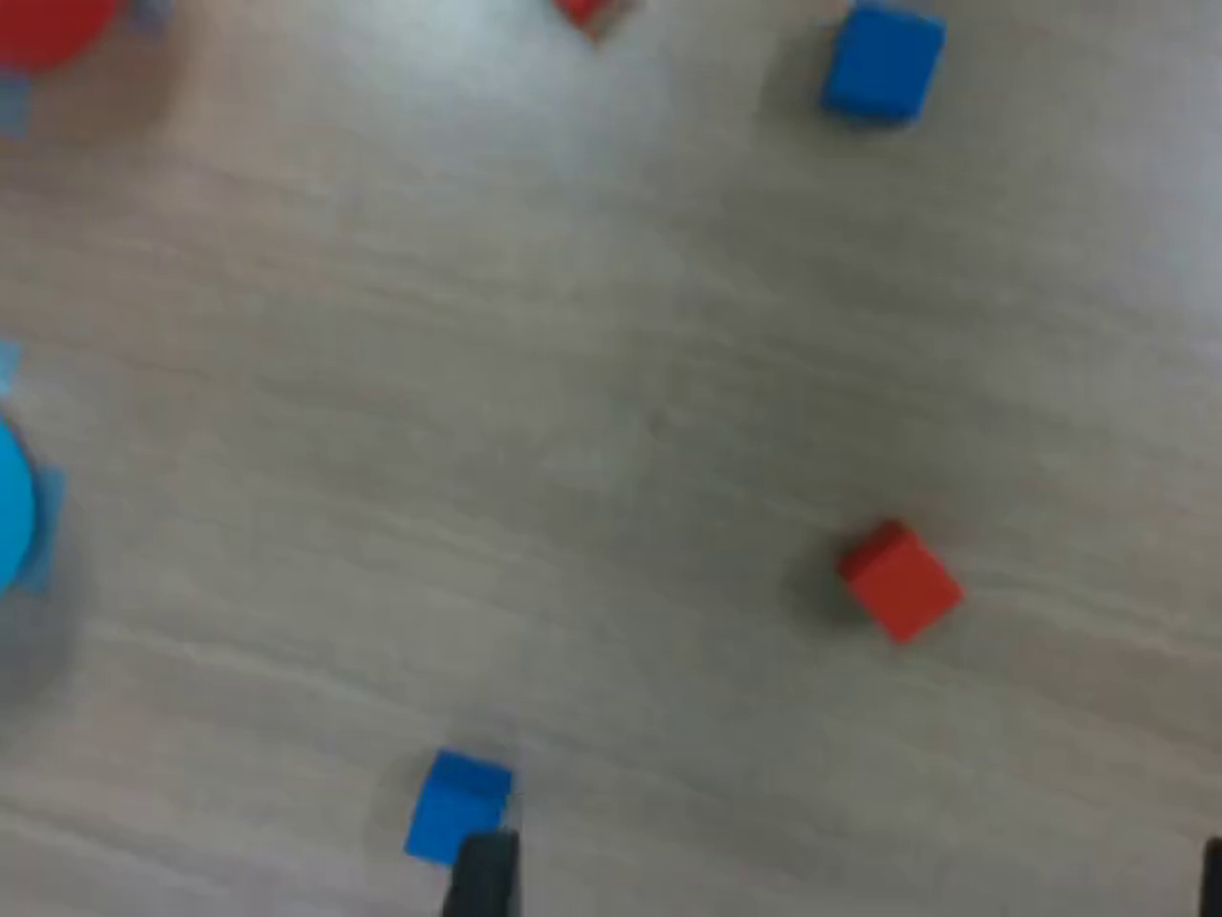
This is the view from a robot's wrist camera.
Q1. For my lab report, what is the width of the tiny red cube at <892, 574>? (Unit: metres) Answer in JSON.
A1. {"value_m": 0.031}

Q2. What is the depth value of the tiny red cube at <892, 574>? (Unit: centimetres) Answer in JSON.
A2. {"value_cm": 34.4}

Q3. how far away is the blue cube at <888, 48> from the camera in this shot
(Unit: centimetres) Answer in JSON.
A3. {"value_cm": 31.9}

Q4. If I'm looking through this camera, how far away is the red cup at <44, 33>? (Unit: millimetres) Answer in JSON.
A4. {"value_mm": 331}

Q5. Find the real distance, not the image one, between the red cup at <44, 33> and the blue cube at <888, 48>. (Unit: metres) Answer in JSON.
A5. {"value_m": 0.234}

